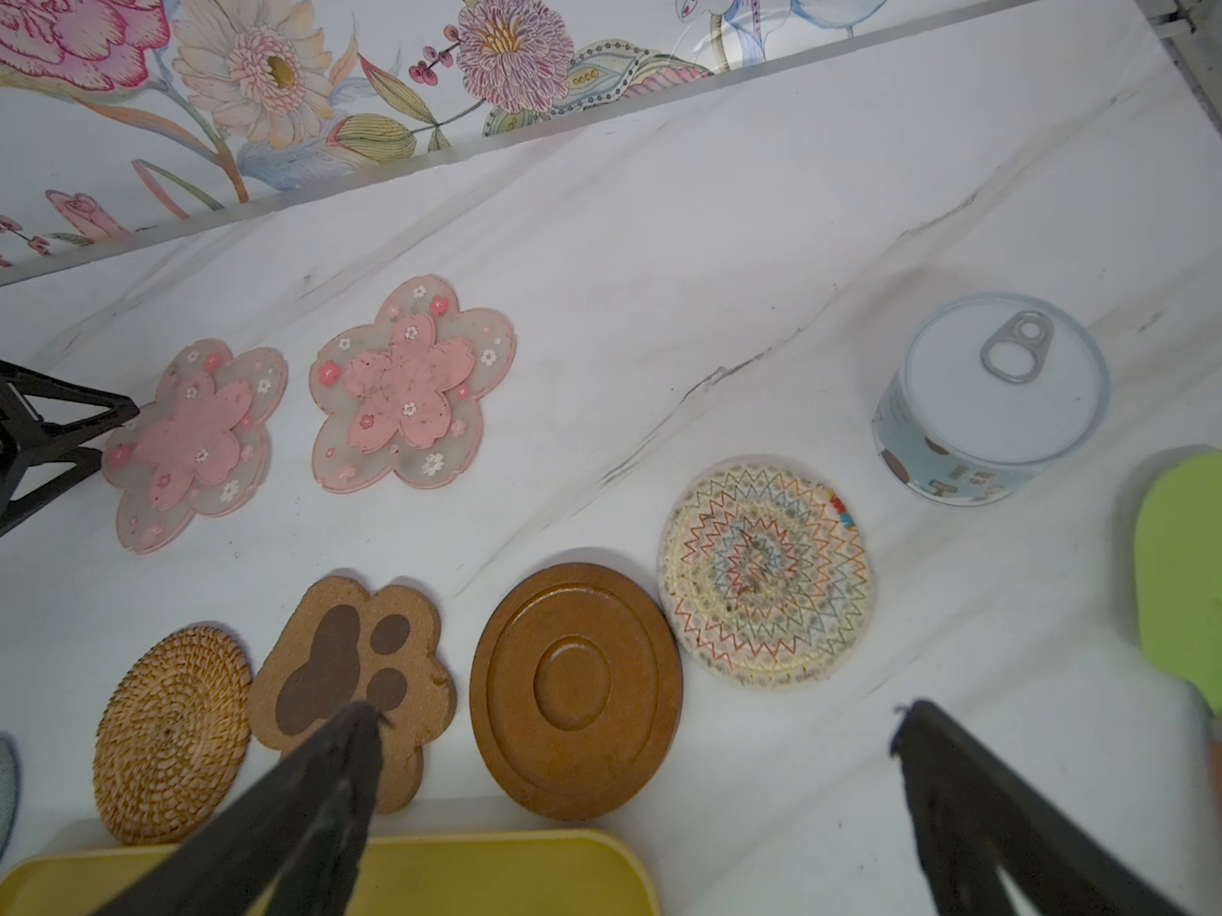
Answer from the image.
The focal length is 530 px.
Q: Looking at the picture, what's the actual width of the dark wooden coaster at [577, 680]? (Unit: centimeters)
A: Approximately 10.7cm.
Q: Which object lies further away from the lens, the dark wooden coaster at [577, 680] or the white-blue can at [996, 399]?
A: It's the dark wooden coaster.
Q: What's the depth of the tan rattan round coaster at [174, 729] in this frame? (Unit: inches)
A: Around 12.2in.
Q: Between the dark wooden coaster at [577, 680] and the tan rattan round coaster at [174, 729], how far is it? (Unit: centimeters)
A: They're about 24.8cm apart.
